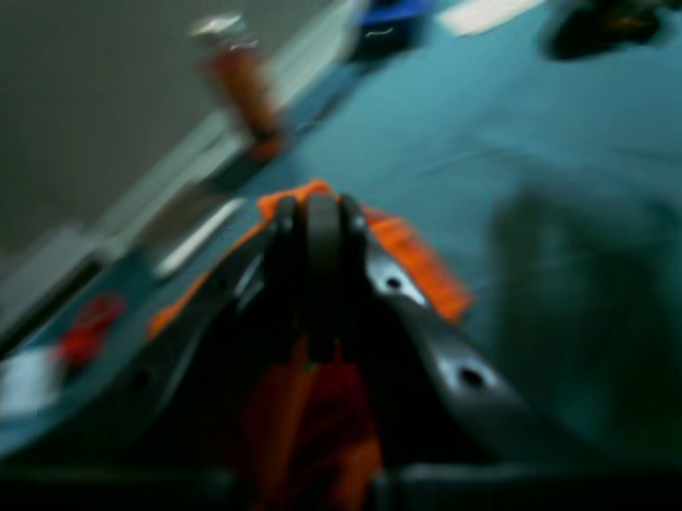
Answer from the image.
I'd like the distance from the camera to the surface at (x=296, y=180). Answer in centimetres. Spell it out. Answer: forty-nine centimetres
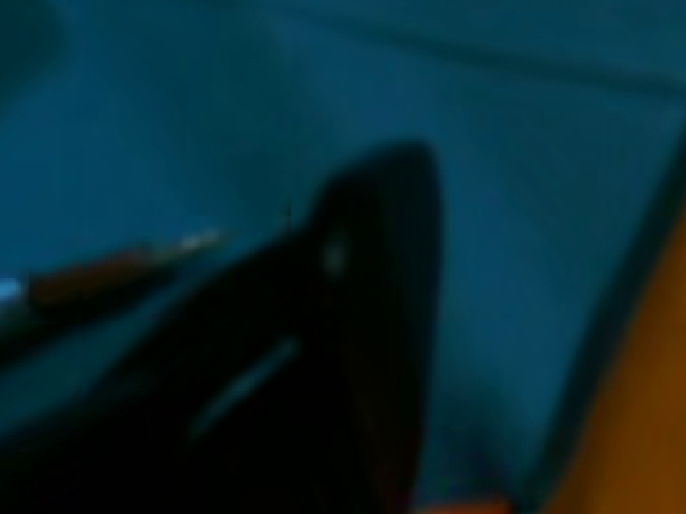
I'd like the distance from the camera to the surface at (x=437, y=434). Answer in centimetres. Spell it out. Answer: seventeen centimetres
